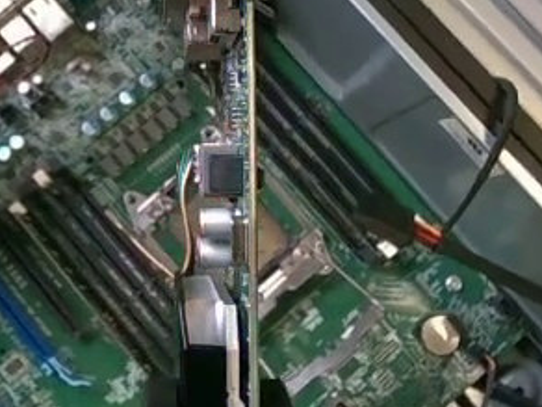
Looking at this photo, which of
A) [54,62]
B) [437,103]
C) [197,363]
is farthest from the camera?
[54,62]

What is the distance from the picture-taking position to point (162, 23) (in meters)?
0.40

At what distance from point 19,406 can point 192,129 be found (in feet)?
0.58

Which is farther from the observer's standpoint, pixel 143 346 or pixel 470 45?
pixel 470 45

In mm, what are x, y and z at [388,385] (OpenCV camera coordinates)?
(60, 95, 408)

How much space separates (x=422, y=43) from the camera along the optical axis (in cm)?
26.2

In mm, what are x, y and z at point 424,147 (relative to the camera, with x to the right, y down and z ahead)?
(70, -26, 351)

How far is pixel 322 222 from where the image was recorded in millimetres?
407

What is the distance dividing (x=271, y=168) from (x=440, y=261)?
0.337ft

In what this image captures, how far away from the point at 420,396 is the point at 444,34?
0.22 metres

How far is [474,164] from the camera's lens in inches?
12.48

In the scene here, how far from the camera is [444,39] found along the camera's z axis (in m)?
0.26

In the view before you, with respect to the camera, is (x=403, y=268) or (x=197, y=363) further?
(x=403, y=268)

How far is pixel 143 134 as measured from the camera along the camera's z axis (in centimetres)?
39.4

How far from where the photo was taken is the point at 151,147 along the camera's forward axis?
1.304 feet

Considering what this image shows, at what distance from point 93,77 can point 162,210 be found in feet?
0.28

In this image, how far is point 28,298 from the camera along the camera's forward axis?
1.274 feet

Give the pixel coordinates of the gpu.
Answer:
(229, 192)
